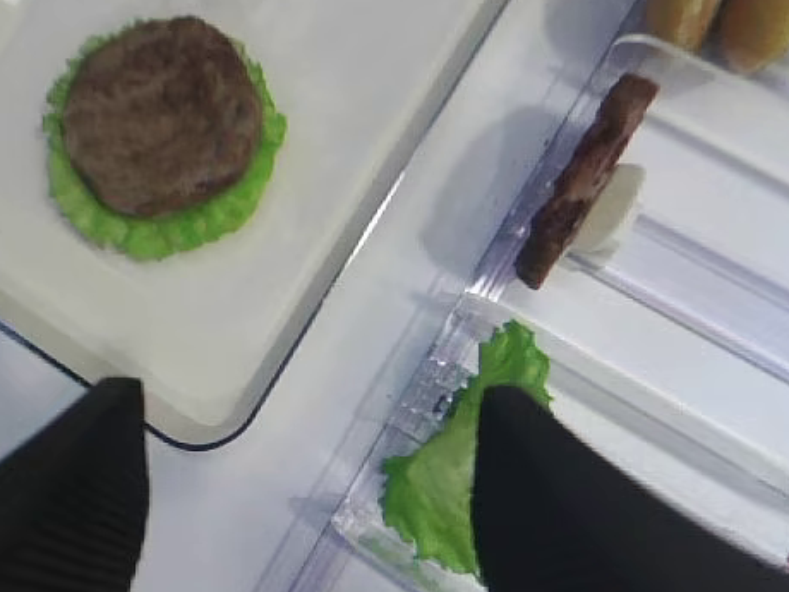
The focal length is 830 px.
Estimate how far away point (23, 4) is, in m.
0.438
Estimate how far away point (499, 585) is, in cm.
10.7
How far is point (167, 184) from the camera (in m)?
0.370
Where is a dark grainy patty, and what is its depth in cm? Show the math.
Location: (163, 119)
Opposite edges: (72, 162), (245, 75)
Size in the image = √((245 − 72)² + (162 − 75)²) = 194 px
Real size ≈ 8.7 cm
Distance = focal length × real size / size in the image = 830 × 8.7 / 194 = 37.2 cm
